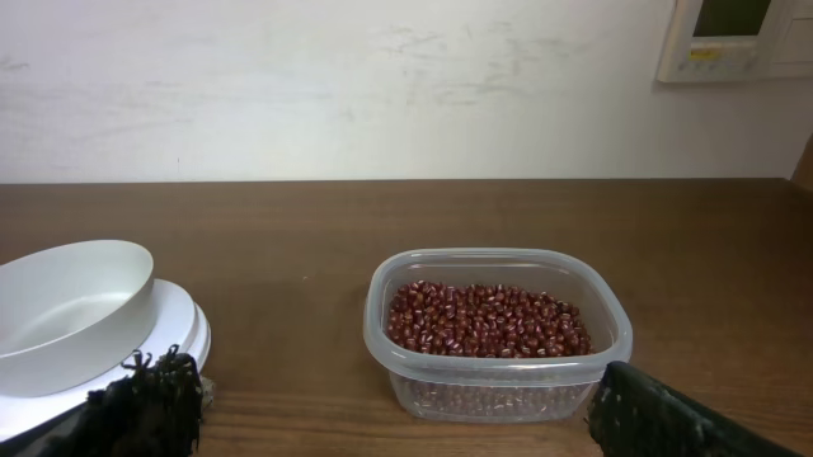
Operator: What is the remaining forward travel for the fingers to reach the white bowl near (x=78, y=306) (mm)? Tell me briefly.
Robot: 189 millimetres along the approach axis.
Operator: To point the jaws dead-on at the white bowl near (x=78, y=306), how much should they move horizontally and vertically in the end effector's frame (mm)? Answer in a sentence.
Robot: Move the gripper 253 millimetres left and 116 millimetres down.
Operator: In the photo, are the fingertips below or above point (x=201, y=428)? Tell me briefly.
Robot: The fingertips appear above point (x=201, y=428) in the photo.
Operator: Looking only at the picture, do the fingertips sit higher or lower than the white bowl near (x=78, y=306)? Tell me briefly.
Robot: The fingertips are lower in the picture.
